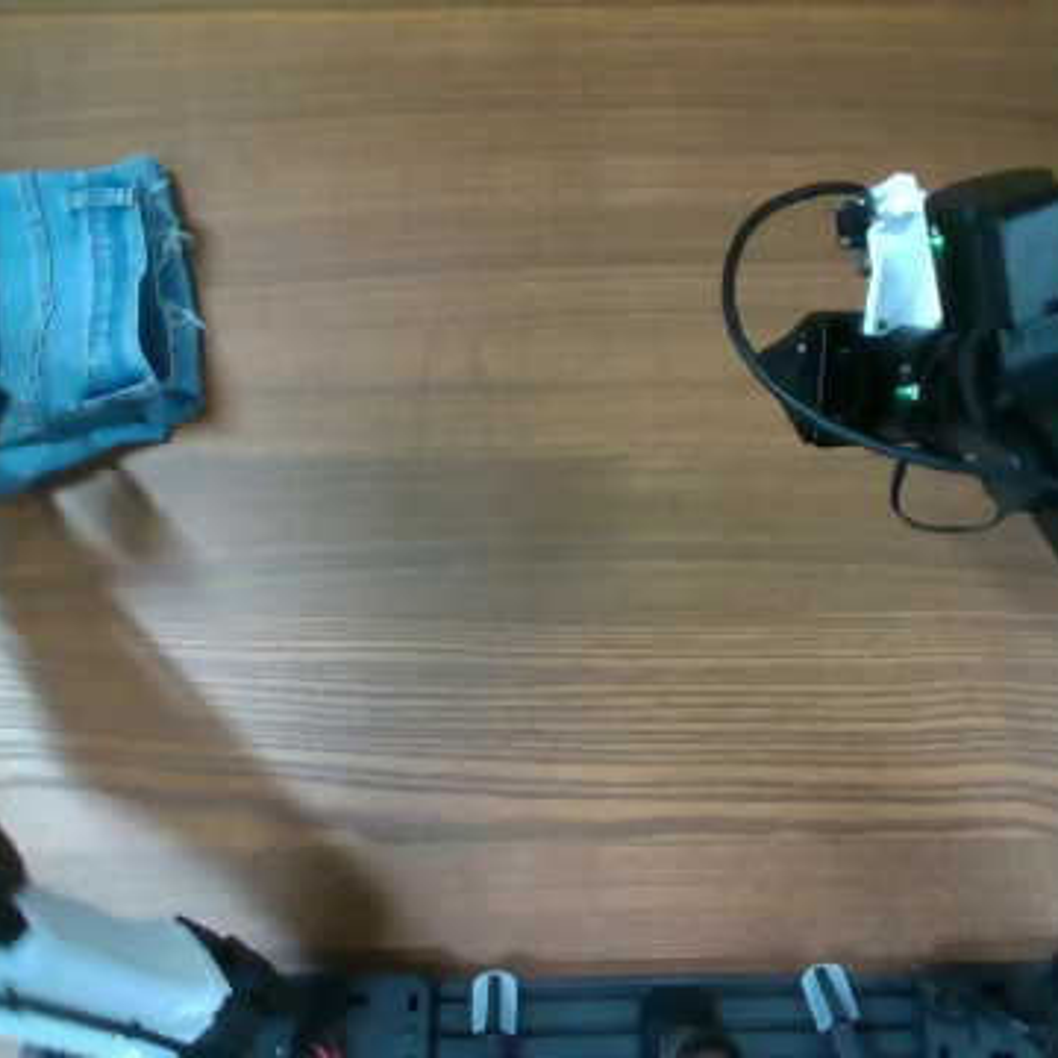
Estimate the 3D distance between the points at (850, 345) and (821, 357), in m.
0.018
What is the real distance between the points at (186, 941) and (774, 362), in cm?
43.4
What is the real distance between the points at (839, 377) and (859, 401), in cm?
1.8
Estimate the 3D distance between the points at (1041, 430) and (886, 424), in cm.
13.5
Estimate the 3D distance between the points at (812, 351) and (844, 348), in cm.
1.6
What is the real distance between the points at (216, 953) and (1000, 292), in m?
0.512
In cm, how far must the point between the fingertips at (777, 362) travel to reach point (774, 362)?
2.0
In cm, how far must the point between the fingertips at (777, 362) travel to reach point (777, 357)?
2.5
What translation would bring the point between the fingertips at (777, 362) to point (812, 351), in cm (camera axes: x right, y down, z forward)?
0.6, 0.7, -10.3
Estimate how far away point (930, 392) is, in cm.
62.7
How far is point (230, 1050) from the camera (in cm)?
70.0
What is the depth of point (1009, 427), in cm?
55.0
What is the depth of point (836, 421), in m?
0.666
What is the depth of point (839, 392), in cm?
66.3
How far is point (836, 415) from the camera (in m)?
0.665
